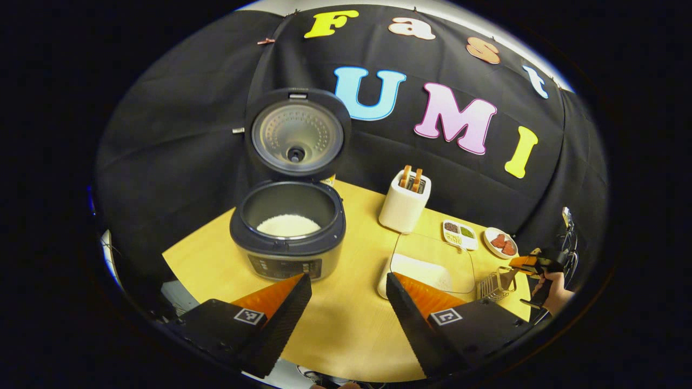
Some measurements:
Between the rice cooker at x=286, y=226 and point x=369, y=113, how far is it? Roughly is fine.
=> About 592 millimeters.
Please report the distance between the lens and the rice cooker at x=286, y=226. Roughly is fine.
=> About 400 millimeters.
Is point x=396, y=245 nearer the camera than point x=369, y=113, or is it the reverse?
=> Point x=396, y=245.
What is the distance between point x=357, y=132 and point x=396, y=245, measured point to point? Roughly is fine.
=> About 538 millimeters.
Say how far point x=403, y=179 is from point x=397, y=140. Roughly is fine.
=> About 267 millimeters.
